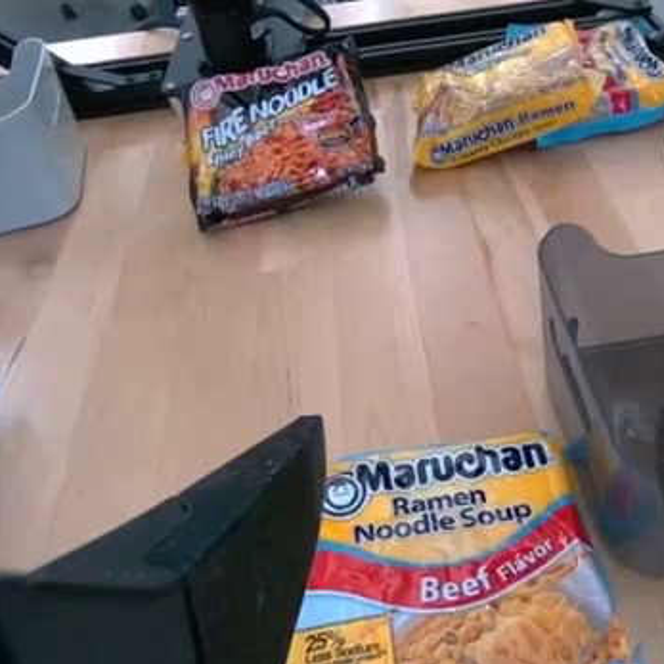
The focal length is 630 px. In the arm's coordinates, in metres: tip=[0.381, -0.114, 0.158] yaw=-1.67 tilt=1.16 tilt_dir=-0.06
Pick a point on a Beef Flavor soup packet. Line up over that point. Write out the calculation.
Beef Flavor soup packet: at (454, 546)
Going straight down, the gripper lands: below the image
Gap right in the image ≈ -0.009 m
Gap up in the image ≈ 0.049 m
Image right, in the arm's axes = (cos(yaw), sin(yaw)) = (cos(-1.67), sin(-1.67)) = (-0.099, -0.995)
Image up, in the arm's axes = (-sin(yaw), cos(yaw)) = (0.995, -0.099)
Move = gap right × image right + gap up × image up = -0.009 × (-0.099, -0.995) + 0.049 × (0.995, -0.099) = (0.050, 0.004) m
Target = tip + move = (0.381, -0.114) + (0.050, 0.004) = (0.431, -0.110) m
Length of the move = √(0.050² + 0.004²) = 0.050 m
Lined up to begin with (within 0.02 m)? 0.050 ≥ 0.02, so no
